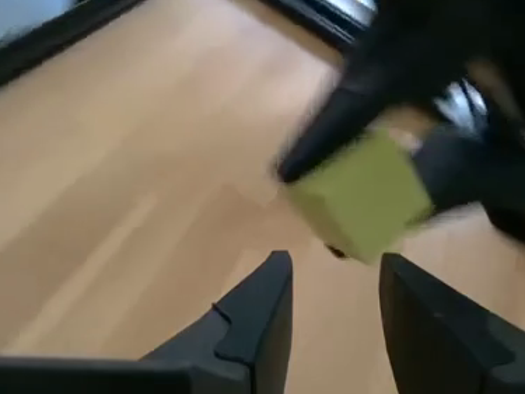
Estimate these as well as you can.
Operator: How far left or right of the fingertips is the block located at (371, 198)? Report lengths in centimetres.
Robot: Right 1.5cm.
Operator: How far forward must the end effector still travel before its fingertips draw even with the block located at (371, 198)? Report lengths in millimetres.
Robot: 37mm.
